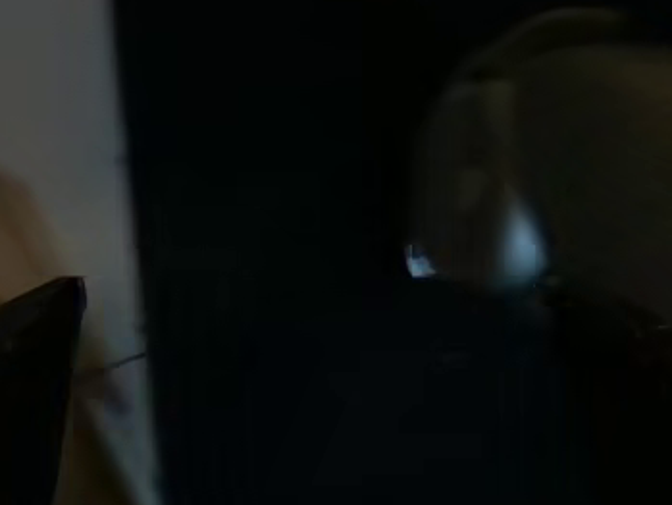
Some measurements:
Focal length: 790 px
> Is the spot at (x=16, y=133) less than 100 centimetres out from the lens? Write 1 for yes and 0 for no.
1
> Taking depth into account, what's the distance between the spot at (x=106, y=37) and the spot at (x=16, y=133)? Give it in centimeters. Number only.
12
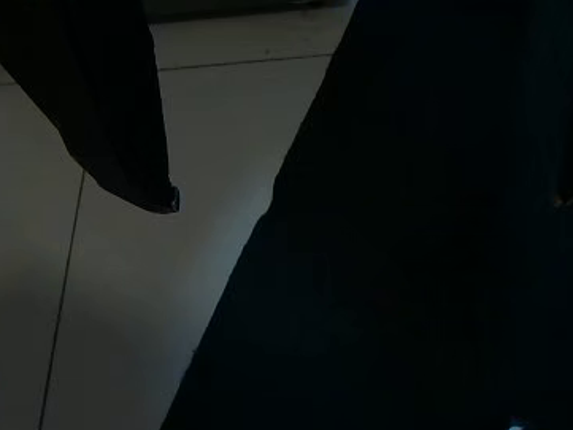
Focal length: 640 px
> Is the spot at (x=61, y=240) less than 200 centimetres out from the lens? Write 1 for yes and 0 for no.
1
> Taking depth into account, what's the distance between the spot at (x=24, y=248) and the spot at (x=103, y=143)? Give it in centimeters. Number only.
87
